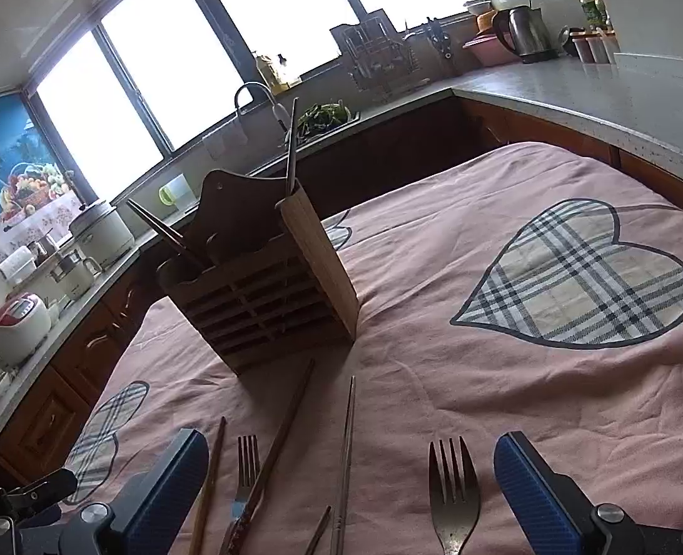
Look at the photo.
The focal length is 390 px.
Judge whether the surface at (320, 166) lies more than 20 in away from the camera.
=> Yep
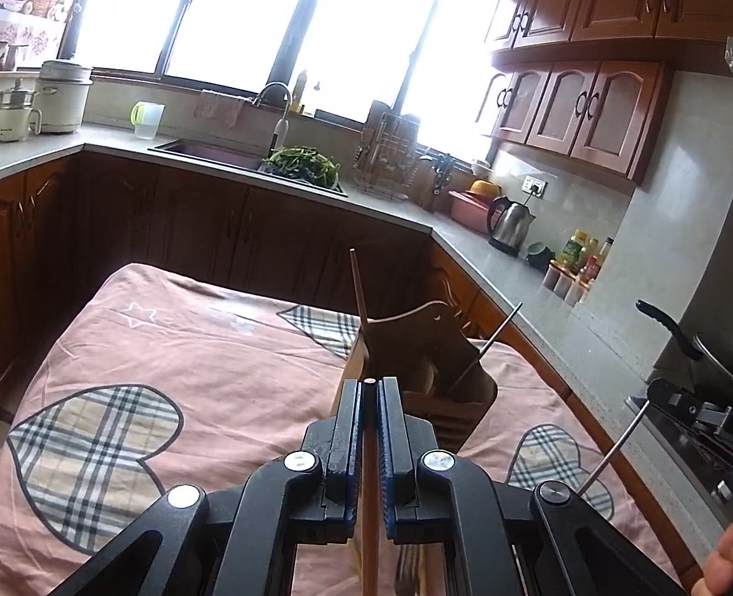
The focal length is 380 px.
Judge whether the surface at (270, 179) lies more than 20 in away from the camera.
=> Yep
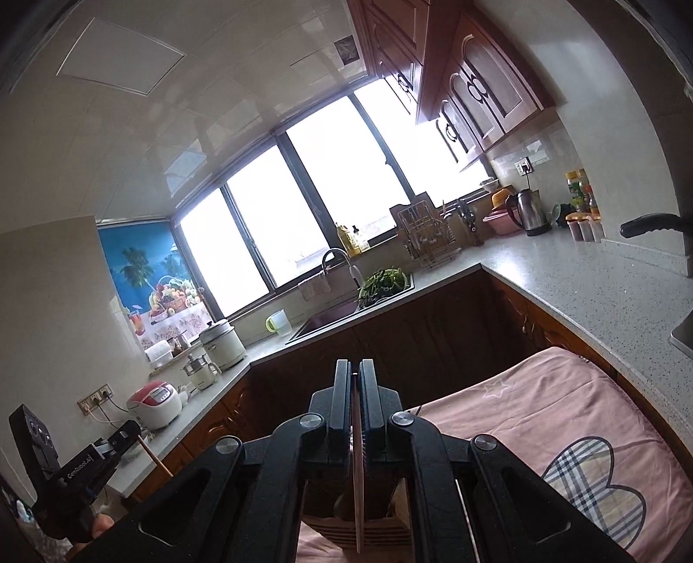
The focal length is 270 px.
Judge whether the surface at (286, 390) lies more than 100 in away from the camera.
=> Nope
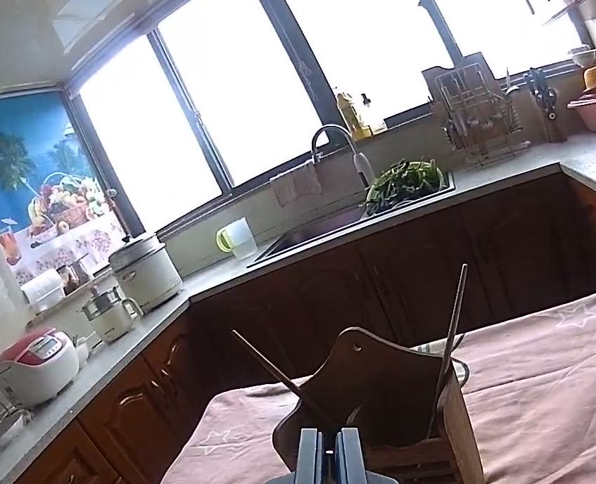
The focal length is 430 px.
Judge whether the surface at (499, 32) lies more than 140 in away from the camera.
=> Nope
